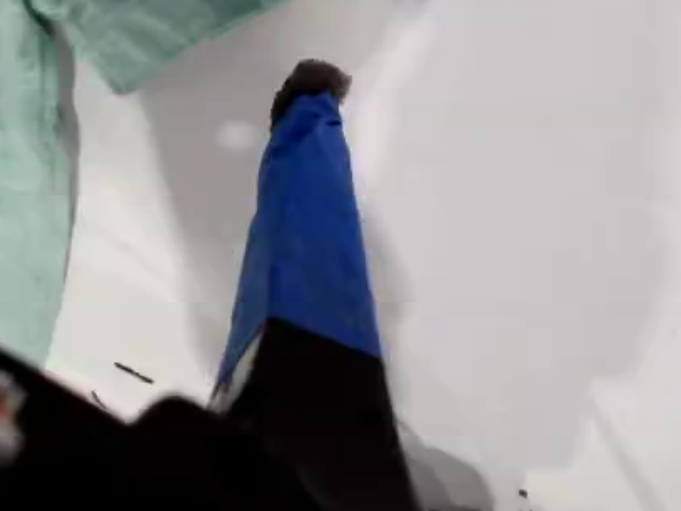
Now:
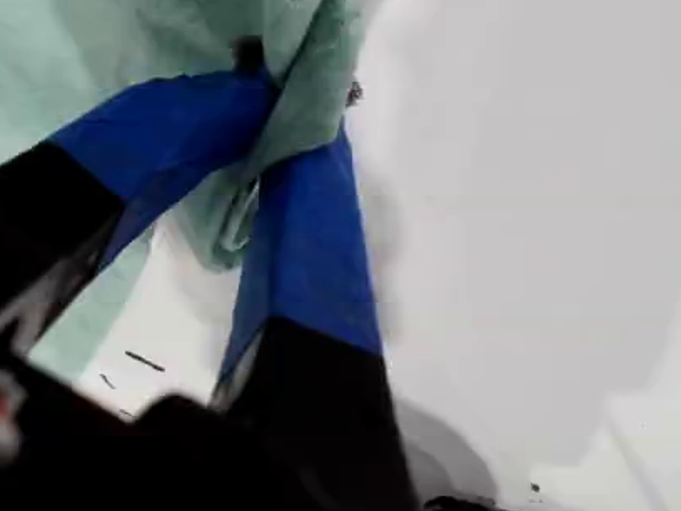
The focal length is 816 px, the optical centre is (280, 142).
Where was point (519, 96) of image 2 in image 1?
[489, 82]
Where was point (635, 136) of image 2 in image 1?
[602, 119]
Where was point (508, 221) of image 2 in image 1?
[485, 212]
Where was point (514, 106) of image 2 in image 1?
[485, 93]
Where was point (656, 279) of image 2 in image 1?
[634, 269]
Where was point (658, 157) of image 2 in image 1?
[626, 141]
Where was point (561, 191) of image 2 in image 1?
[535, 179]
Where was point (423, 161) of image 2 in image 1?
[401, 152]
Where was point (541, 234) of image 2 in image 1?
[519, 225]
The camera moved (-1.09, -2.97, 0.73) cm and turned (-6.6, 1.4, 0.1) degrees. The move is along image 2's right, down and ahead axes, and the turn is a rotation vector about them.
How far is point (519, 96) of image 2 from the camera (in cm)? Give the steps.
In image 1: (489, 82)
Lens distortion: small
Without the rotation = (489, 82) rotated by (6.6, -1.4, -0.1) degrees = (471, -13)
Shift in y = -13 - 96 = -109 px
Pixels from centre = -13 - 142 = -155 px
Depth = (focal length * move down - pixels from centre * move ahead) / shift = (816 * (-2.97) - (-155) * 0.73) / (-109) = (-2423.52 - (-113.15)) / (-109) = -2310.37 / (-109) = 21.2 cm
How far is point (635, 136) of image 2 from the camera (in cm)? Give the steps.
In image 1: (602, 119)
Lens distortion: small
Without the rotation = (602, 119) rotated by (6.6, -1.4, -0.1) degrees = (582, 24)
Shift in y = 24 - 136 = -112 px
Pixels from centre = 24 - 142 = -118 px
Depth = (focal length * move down - pixels from centre * move ahead) / shift = (816 * (-2.97) - (-118) * 0.73) / (-112) = (-2423.52 - (-86.14)) / (-112) = -2337.38 / (-112) = 20.9 cm
